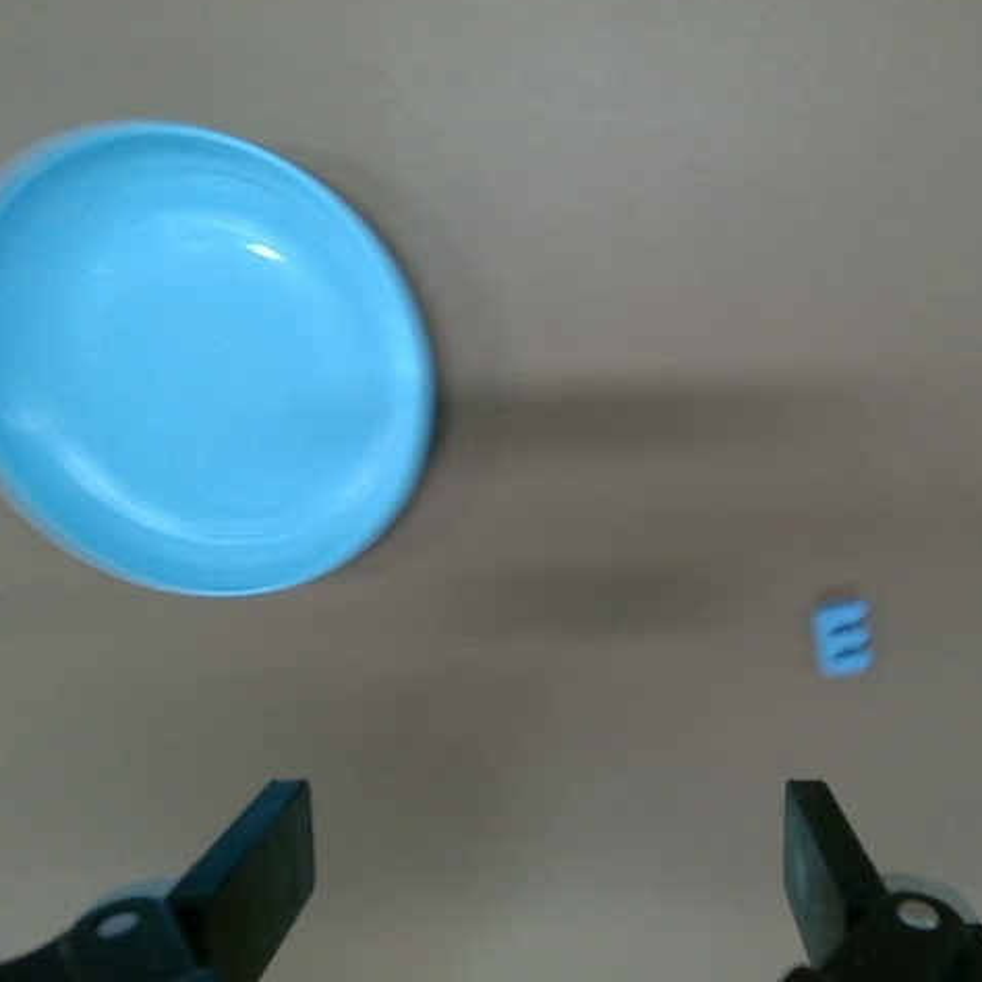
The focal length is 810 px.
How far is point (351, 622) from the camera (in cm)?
39.3
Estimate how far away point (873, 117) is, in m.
0.332
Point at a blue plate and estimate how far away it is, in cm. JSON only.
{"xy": [187, 365], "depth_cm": 35.2}
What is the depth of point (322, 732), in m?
0.410
